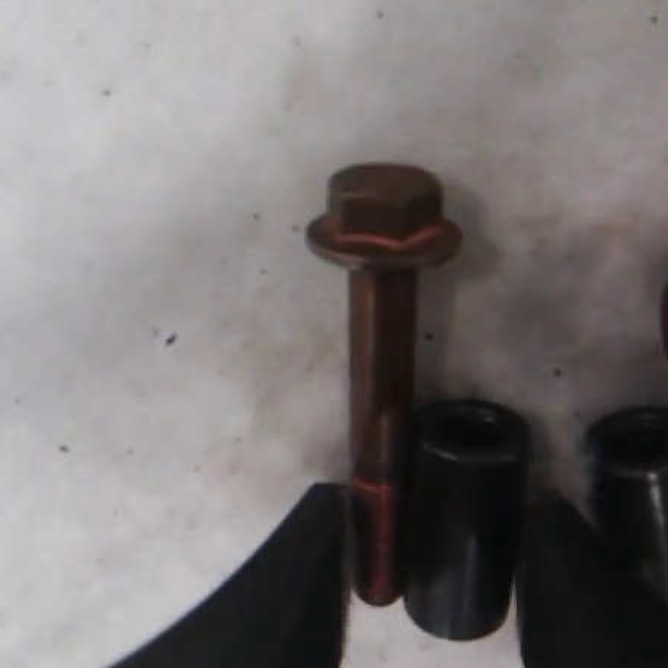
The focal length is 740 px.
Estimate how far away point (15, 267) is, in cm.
11.1
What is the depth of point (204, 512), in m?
0.13
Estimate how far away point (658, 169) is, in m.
0.10
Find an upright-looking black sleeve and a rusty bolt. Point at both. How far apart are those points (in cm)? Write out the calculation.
Upright-looking black sleeve: pixel (465, 514), depth ~ 10.7 cm
Rusty bolt: pixel (381, 372), depth ~ 10.5 cm
Difference in the image plane ~ 2.4 cm
Depth difference = 10.7 - 10.5 = 0.2 cm
Distance = sqrt(difference in the image plane**2 + depth difference**2) = sqrt(2.4**2 + 0.2**2) = 2.4 cm
